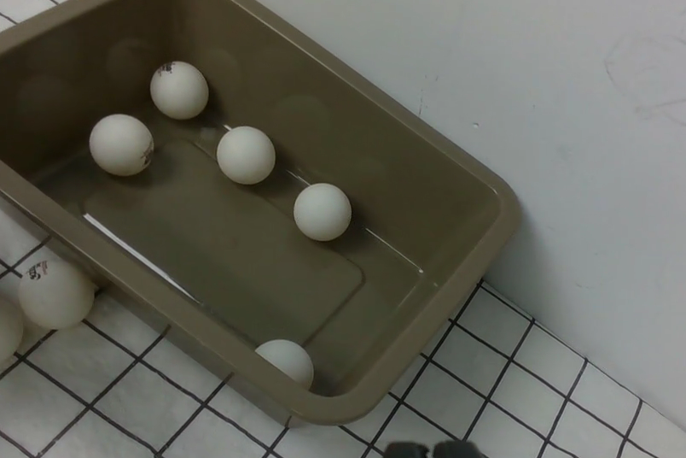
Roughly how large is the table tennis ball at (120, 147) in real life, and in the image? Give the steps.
Physical size ≈ 4.0 cm
Edges: (111, 174), (131, 116)
Apparent size = √((131 - 111)² + (174 - 116)²) = 61 px
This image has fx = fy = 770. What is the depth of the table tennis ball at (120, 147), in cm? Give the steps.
Depth = focal length · physical size / apparent size = 770 · 4.0 / 61 = 50.5 cm
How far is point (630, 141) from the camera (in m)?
0.449
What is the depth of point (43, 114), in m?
0.491
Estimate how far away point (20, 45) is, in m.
0.451
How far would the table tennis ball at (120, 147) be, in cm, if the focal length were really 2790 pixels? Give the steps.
Depth = focal length · physical size / apparent size = 2790 · 4.0 / 61 = 183.0 cm
